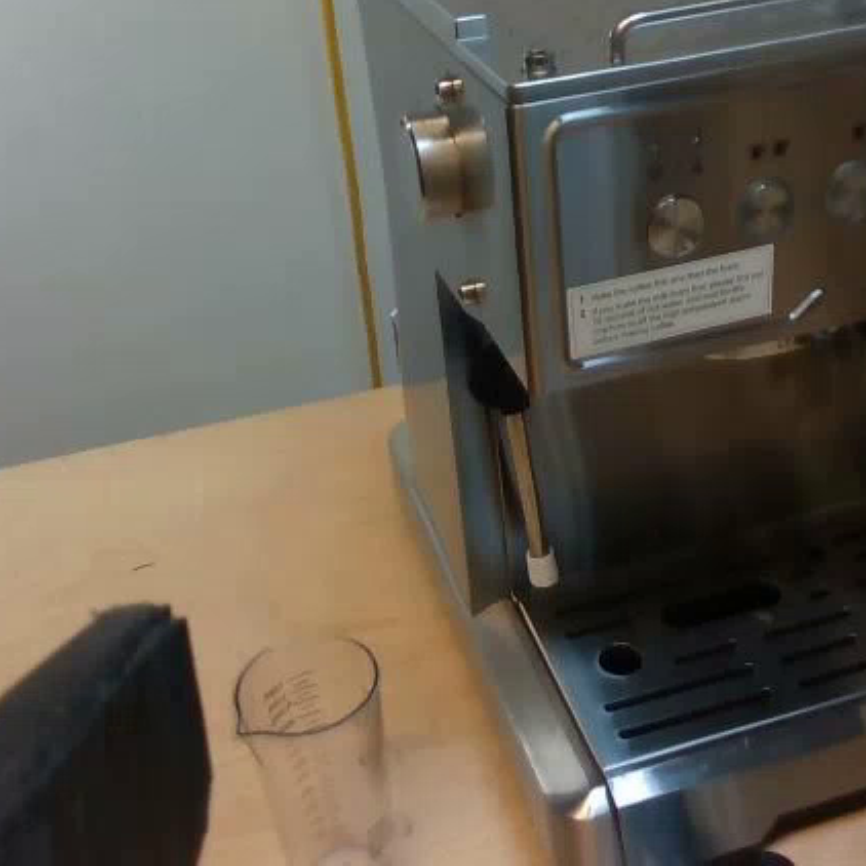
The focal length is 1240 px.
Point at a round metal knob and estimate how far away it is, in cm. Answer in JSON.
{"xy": [674, 218], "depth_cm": 37.1}
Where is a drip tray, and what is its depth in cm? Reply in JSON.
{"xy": [684, 661], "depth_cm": 52.6}
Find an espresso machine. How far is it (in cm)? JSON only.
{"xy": [756, 189], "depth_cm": 37.6}
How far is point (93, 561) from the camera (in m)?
0.714
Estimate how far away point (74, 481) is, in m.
0.785
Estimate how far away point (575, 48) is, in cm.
37.2
